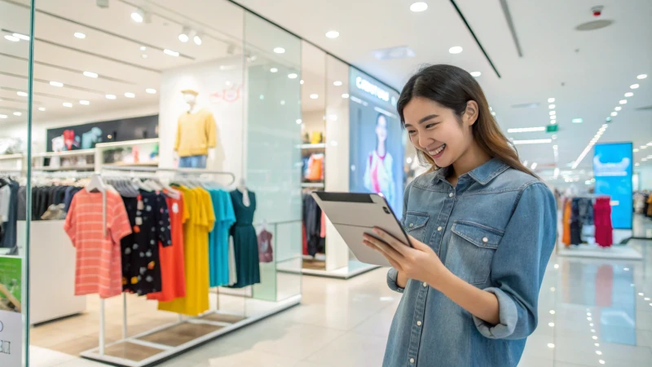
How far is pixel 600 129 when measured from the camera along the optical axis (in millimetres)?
12992

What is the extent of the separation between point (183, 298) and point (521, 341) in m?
3.20

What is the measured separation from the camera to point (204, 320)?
173 inches

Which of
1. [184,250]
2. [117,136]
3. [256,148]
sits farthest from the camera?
[117,136]

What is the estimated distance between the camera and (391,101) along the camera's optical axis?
27.2ft

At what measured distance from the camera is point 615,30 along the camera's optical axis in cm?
538

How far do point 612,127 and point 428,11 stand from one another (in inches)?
421

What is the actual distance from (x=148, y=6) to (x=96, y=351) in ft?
10.9

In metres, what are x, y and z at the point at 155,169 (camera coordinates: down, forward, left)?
(-0.13, 3.88, 1.51)

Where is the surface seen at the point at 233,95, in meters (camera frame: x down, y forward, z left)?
(-1.15, 5.73, 1.20)

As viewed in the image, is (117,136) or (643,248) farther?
(643,248)

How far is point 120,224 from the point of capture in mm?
3211

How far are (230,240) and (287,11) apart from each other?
244 cm

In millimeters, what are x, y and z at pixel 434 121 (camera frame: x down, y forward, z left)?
(-153, 1077, -266)

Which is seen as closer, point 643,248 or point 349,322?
point 349,322

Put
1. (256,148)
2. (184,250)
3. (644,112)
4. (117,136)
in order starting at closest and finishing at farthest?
(184,250) → (256,148) → (117,136) → (644,112)

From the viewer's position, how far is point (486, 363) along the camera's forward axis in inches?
40.2

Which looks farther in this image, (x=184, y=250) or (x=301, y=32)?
(x=301, y=32)

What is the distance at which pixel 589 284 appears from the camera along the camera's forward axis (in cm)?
625

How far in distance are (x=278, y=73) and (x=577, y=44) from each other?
4.03 meters

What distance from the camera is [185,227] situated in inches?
148

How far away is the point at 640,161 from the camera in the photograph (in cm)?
2409

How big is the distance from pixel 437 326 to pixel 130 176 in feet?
11.1
